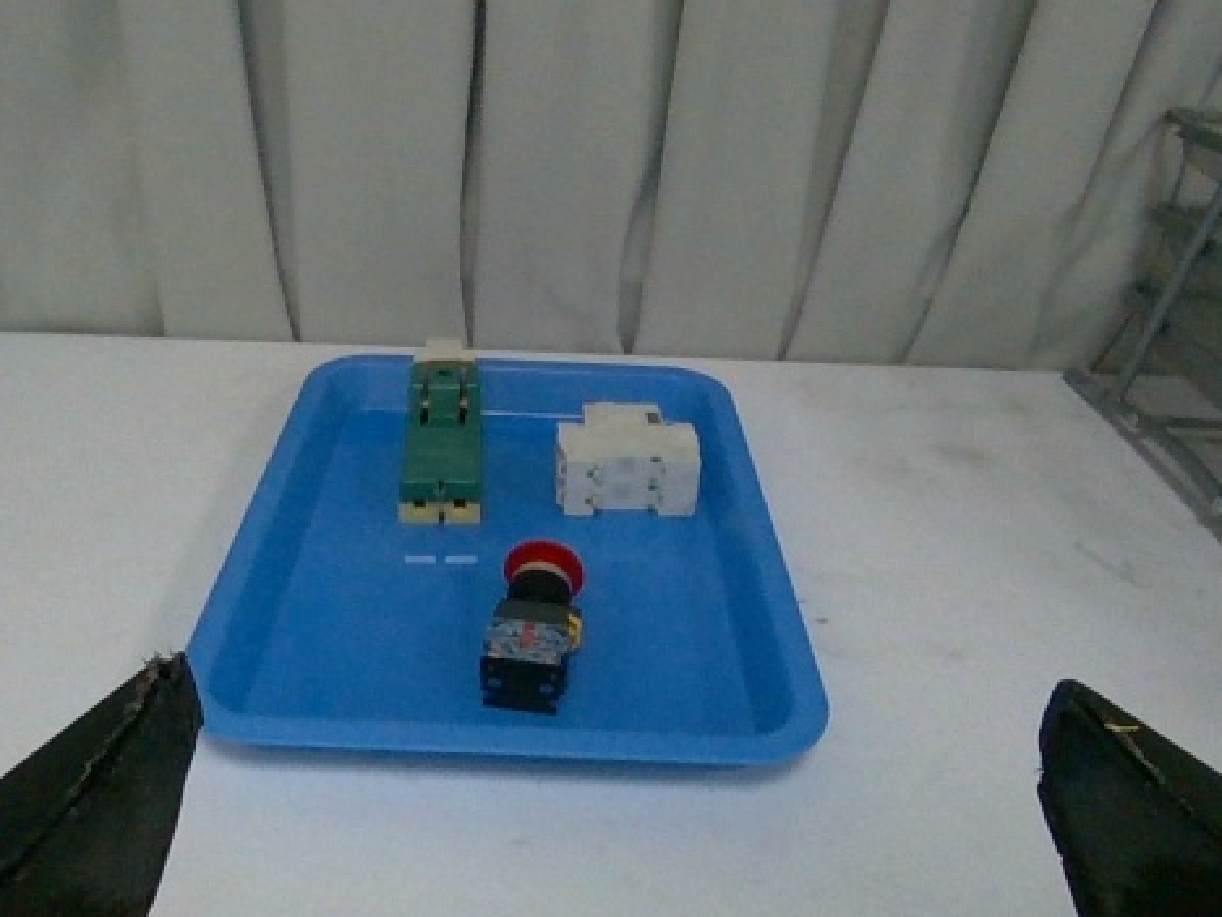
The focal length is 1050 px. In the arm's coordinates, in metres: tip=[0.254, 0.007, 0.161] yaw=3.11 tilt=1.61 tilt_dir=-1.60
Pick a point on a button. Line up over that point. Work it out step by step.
Button: pixel (533, 633)
Going straight down, the gripper lands: below the picture
Gap right in the picture: about 0.010 m
Gap up in the picture: about 0.277 m
Picture right, in the arm's axes = (cos(yaw), sin(yaw)) = (cos(3.11), sin(3.11)) = (-1.000, 0.032)
Picture up, in the arm's axes = (-sin(yaw), cos(yaw)) = (-0.032, -1.000)
Move = gap right * picture right + gap up * picture up = 0.010 * (-1.000, 0.032) + 0.277 * (-0.032, -1.000) = (-0.019, -0.277) m
Target = tip + move = (0.254, 0.007) + (-0.019, -0.277) = (0.235, -0.270) m
Length of the move = sqrt((-0.019)^2 + (-0.277)^2) = 0.278 m
Lined up before the move (within 0.02 m)? 0.278 >= 0.02, so no
